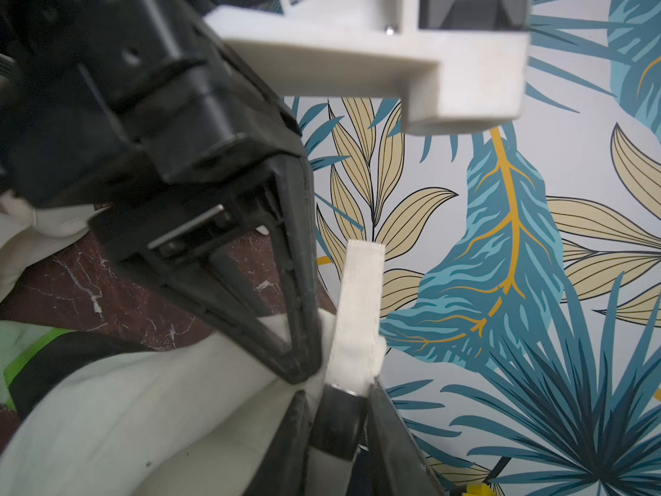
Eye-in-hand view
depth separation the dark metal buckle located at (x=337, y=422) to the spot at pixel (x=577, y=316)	37.4 cm.
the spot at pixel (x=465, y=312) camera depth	55.1 cm.
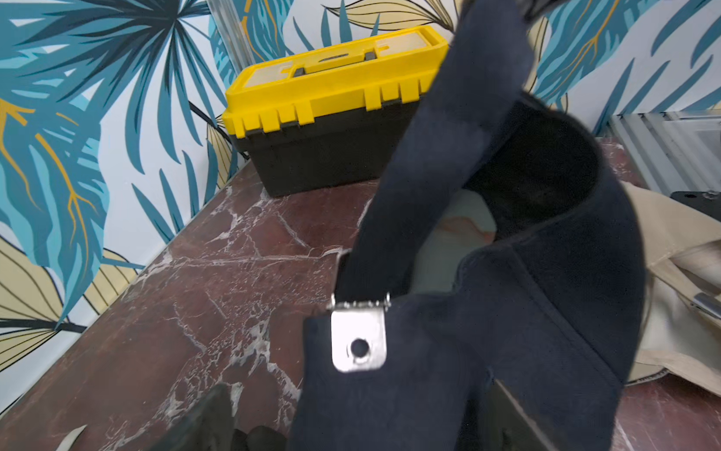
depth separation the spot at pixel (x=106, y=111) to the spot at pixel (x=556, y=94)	9.1 cm.
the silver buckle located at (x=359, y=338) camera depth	8.3 cm.
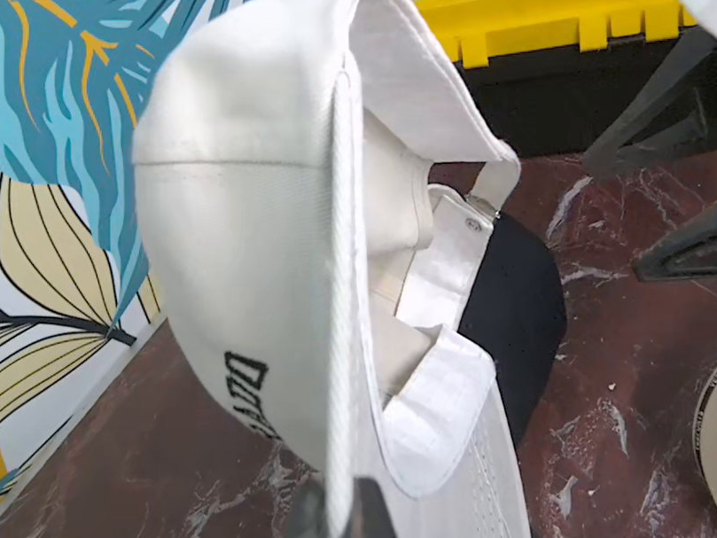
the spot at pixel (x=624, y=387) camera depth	45.6 cm.
